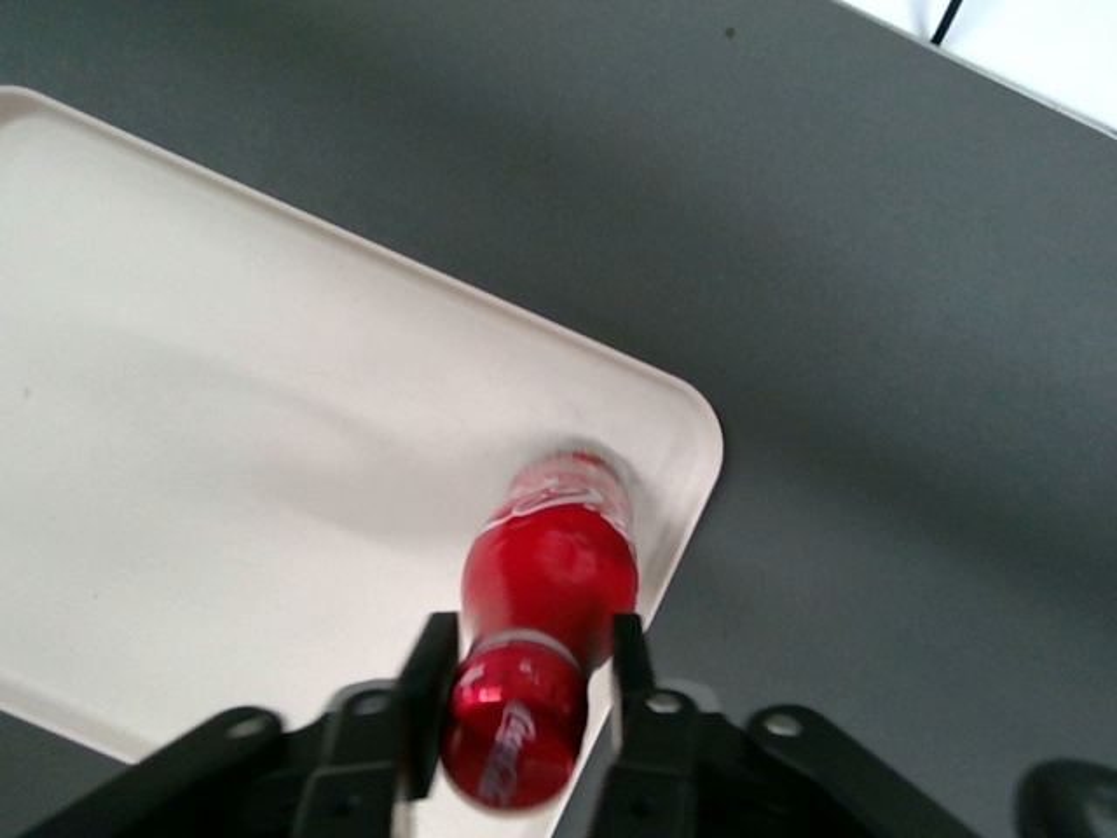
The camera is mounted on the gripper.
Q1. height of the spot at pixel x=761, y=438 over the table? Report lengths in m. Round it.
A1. 0.00 m.

